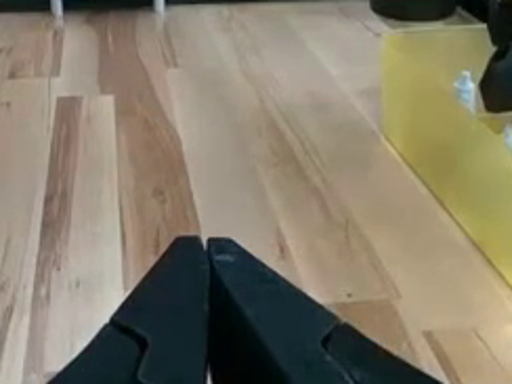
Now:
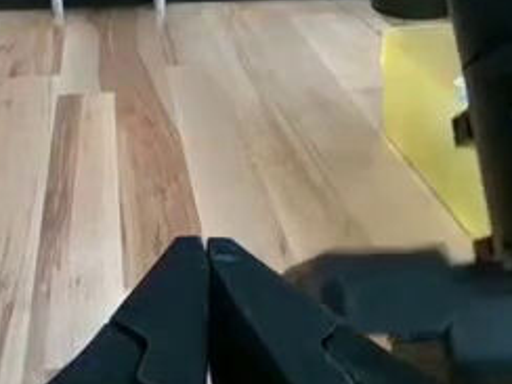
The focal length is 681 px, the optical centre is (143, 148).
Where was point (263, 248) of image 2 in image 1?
[262, 249]
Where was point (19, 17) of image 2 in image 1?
[19, 20]
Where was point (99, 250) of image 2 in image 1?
[99, 253]
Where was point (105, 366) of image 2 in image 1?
on the gripper
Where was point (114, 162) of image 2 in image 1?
[113, 165]
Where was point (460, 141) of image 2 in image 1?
moved
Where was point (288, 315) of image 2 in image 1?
on the gripper
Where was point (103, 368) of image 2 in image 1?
on the gripper
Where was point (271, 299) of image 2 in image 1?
on the gripper
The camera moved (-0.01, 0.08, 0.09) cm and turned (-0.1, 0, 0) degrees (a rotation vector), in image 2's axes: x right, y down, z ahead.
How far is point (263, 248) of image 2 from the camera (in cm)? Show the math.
In image 1: (262, 249)
Lens distortion: small
With the camera's turn undone = (262, 249) rotated by (0.1, 0, 0) degrees = (262, 248)
Disparity in x = 262 - 263 = -1 px, too small to triangulate
Depth ≈ 36.0 cm
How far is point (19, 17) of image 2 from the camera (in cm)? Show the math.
In image 1: (19, 20)
Lens distortion: small
With the camera's turn undone = (19, 20) rotated by (0.1, 0, 0) degrees = (19, 19)
Disparity in y = 19 - 17 = 2 px, too small to triangulate
Depth ≈ 71.7 cm
